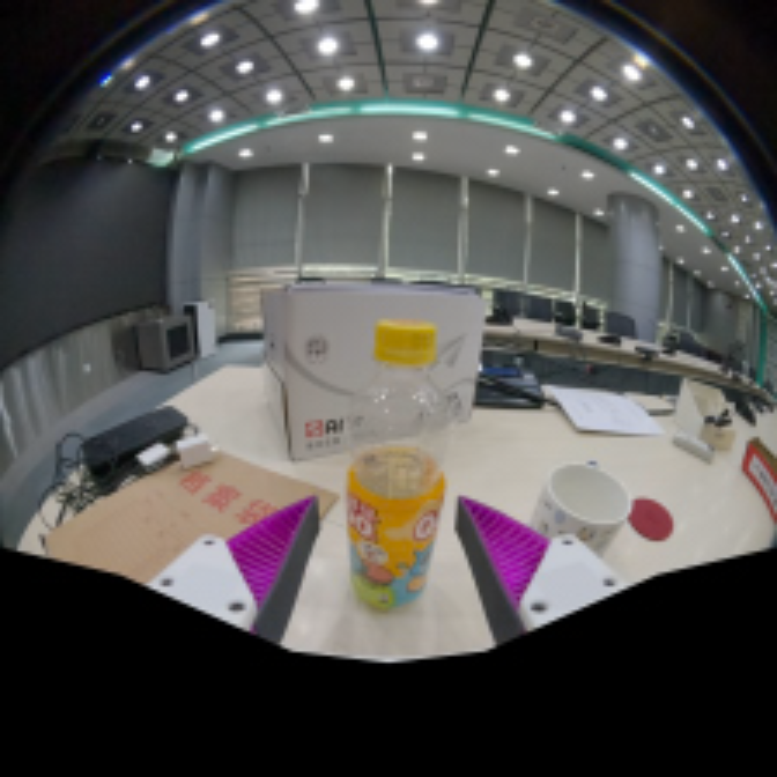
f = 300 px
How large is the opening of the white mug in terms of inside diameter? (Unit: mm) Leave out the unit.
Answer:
89
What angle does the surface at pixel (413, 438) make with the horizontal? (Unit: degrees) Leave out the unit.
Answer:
82
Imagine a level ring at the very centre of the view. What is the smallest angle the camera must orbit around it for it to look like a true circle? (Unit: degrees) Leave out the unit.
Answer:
70
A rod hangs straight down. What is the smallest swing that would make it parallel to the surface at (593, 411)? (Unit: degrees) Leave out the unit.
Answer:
87
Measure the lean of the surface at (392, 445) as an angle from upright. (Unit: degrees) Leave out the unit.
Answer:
6
